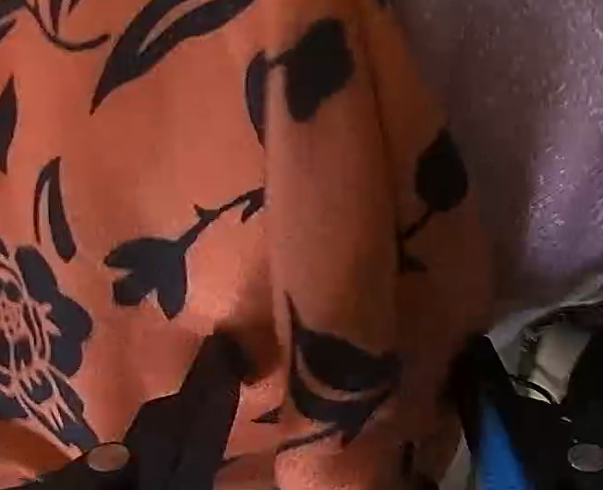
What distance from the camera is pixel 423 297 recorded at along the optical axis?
0.329 feet

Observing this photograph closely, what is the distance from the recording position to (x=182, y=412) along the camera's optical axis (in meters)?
0.09

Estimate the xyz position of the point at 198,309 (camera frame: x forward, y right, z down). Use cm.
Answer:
(12.6, -2.3, 1.5)

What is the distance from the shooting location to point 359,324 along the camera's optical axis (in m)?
0.09

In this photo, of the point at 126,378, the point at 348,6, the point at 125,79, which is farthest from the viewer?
the point at 126,378

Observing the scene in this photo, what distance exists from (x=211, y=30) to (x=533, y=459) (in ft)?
0.32

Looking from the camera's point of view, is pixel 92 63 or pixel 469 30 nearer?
pixel 469 30

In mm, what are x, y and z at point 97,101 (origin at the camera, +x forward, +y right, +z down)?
(125, -49, -33)

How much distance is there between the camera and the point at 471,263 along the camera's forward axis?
0.10 meters

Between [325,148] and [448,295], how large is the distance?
0.04 metres

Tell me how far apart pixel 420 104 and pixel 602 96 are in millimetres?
37

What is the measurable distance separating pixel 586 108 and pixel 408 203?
1.55 inches

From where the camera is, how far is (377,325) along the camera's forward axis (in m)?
0.09

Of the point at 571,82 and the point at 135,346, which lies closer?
the point at 571,82

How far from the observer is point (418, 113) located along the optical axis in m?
0.09

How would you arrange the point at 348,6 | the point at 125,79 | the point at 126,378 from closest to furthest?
the point at 348,6, the point at 125,79, the point at 126,378

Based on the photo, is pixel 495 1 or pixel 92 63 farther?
pixel 92 63

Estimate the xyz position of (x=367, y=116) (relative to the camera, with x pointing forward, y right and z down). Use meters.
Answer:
(0.086, 0.010, -0.020)

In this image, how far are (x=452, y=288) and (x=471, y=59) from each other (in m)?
0.04

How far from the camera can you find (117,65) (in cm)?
12.0

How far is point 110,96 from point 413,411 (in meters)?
0.10

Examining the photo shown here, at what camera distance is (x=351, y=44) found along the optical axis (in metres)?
0.08

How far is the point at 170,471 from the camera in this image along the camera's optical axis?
0.08 m
